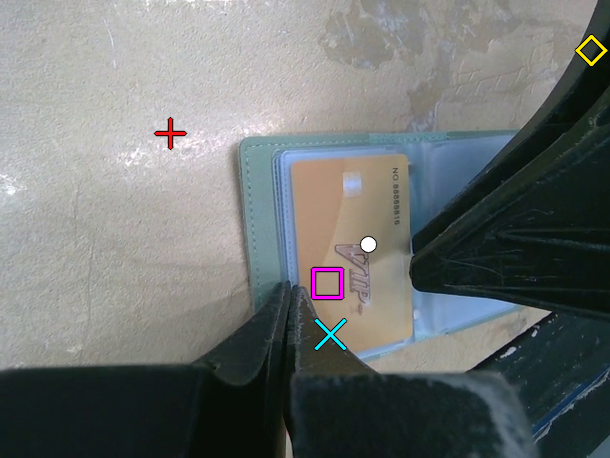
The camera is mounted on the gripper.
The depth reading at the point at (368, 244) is 0.161 meters.
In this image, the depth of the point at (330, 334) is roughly 0.095 meters.
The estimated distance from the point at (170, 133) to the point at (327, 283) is 0.084 meters.
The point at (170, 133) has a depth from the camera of 0.132 meters.
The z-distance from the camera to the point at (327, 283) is 0.155 meters.
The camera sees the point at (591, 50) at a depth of 0.118 meters.
